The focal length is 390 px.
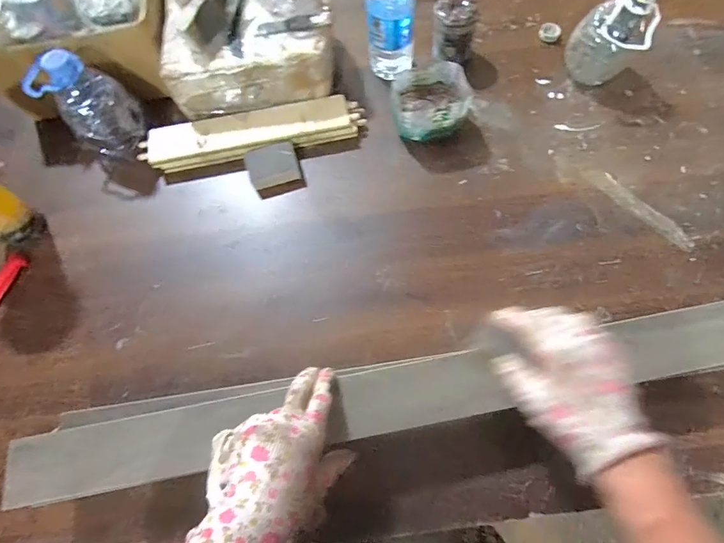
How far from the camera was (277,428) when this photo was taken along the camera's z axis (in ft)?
1.06

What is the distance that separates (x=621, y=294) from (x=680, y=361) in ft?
0.34

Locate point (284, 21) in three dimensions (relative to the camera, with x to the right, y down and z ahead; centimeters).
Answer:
(-10.1, -32.6, 51.3)

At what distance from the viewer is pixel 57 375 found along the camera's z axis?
1.585ft

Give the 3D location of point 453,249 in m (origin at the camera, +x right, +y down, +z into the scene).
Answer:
(0.121, -0.030, 0.510)

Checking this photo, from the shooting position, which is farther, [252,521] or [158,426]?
[158,426]

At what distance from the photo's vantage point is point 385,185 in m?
0.55

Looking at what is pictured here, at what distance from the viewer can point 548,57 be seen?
601 millimetres

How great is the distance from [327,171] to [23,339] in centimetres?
44.7

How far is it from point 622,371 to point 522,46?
1.781 feet

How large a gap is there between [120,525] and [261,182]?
1.423ft

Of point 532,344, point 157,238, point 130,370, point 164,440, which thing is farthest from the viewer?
point 157,238

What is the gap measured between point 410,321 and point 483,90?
380mm

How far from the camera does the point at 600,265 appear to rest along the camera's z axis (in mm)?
493

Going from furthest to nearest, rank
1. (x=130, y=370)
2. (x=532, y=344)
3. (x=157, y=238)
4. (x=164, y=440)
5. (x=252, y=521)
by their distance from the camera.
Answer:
(x=157, y=238), (x=130, y=370), (x=164, y=440), (x=532, y=344), (x=252, y=521)

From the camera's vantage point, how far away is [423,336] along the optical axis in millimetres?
477

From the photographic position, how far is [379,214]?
0.54 m

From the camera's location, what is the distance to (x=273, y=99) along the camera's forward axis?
55.9 cm

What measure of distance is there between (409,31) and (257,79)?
0.730 feet

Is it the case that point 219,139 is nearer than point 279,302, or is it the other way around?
point 279,302

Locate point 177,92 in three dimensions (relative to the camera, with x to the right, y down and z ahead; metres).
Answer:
(-0.247, -0.241, 0.532)

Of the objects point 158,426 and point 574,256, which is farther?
point 574,256

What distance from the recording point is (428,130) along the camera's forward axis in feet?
1.75
